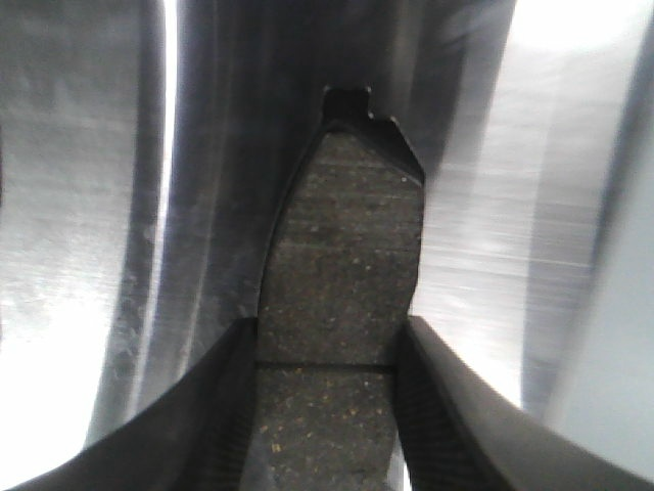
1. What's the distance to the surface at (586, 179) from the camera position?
13.1 centimeters
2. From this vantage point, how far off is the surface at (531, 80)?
12.5 centimeters
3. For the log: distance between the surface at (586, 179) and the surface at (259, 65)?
8.9 centimeters
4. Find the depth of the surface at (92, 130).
13.7 centimeters
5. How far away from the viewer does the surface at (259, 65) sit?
12.9 centimeters
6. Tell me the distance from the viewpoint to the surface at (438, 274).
14.2 centimeters
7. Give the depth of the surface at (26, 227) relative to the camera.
14.6 centimeters
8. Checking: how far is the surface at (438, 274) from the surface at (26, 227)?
11.8 centimeters
